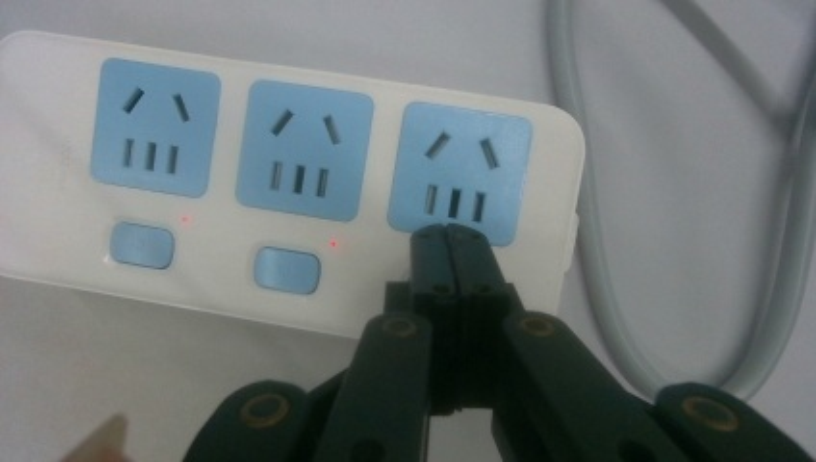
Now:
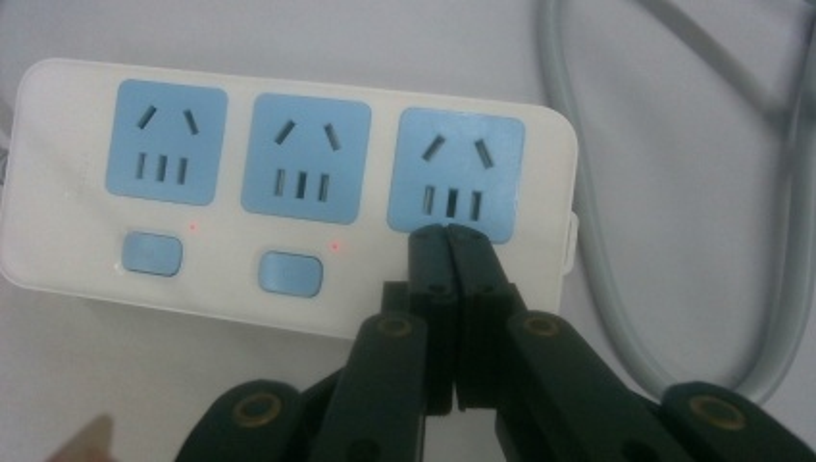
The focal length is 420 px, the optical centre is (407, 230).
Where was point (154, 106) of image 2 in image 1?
[141, 89]
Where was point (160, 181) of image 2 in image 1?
[149, 170]
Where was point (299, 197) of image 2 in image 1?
[296, 192]
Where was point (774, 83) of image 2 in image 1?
[783, 85]
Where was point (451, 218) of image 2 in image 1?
[452, 218]
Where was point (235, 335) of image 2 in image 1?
[228, 325]
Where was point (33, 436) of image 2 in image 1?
[21, 420]
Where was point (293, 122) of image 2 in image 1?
[291, 112]
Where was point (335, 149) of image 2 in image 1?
[335, 142]
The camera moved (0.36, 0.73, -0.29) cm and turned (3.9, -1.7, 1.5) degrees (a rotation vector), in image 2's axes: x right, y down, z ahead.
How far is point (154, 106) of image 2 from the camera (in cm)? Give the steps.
In image 1: (141, 89)
Lens distortion: small
With the camera's turn undone = (141, 89) rotated by (-3.9, 1.7, -1.5) degrees = (160, 129)
Parallax in y = 129 - 106 = 23 px
Pixels from centre = 129 - 230 = -101 px
Depth = (focal length * move down - pixels from centre * move ahead) / parallax = (420 * 0.73 - (-101) * (-0.29)) / 23 = (306.6 - 29.29) / 23 = 277.31 / 23 = 12.1 cm
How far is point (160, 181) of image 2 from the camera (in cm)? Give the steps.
In image 1: (149, 170)
Lens distortion: small
With the camera's turn undone = (149, 170) rotated by (-3.9, 1.7, -1.5) degrees = (166, 206)
Parallax in y = 206 - 181 = 25 px
Pixels from centre = 206 - 230 = -24 px
Depth = (focal length * move down - pixels from centre * move ahead) / parallax = (420 * 0.73 - (-24) * (-0.29)) / 25 = (306.6 - 6.96) / 25 = 299.64 / 25 = 12.0 cm
